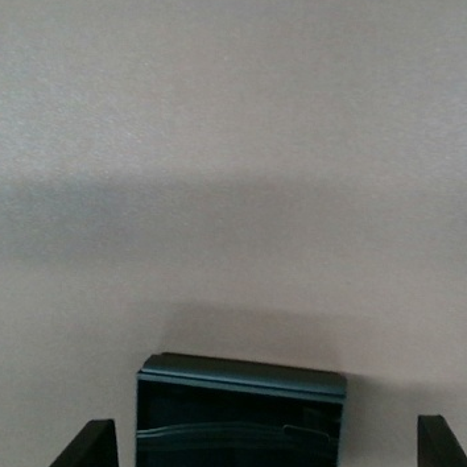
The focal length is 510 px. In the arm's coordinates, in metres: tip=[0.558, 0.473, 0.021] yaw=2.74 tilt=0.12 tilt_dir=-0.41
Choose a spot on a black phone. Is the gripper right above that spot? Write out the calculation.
Black phone: pixel (239, 463)
Going straight down, the gripper lands at: (269, 423)
Error right in the image: about -0.010 m
Error up in the image: about -0.015 m
Image right, in the arm's axes = (cos(yaw), sin(yaw)) = (cos(2.74), sin(2.74)) = (-0.920, 0.391)
Image up, in the arm's axes = (-sin(yaw), cos(yaw)) = (-0.391, -0.920)
Move = error right * image right + error up * image up = -0.010 * (-0.920, 0.391) + (-0.015) * (-0.391, -0.920) = (0.015, 0.010) m
Target = tip + move = (0.558, 0.473) + (0.015, 0.010) = (0.573, 0.483) m
Distance to move = sqrt(0.015^2 + 0.010^2) = 0.018 m
Lined up (within 0.02 m)? 0.018 < 0.02, so yes
